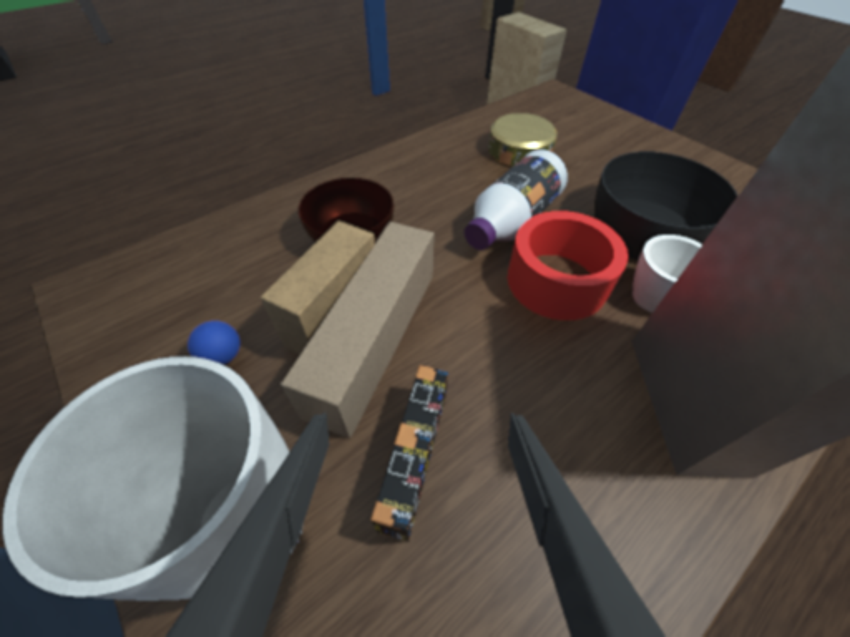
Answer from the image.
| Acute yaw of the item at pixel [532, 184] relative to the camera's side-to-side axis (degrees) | 52 deg |
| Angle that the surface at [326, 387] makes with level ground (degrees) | 0 deg |
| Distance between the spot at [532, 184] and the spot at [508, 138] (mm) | 130 millimeters |
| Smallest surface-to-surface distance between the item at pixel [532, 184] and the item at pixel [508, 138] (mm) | 40 millimeters |
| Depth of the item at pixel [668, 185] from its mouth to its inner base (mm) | 54 millimeters |
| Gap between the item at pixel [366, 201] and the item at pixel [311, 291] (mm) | 9 millimeters |
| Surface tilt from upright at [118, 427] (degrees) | 1 deg |
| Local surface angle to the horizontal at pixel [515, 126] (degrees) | 0 deg |
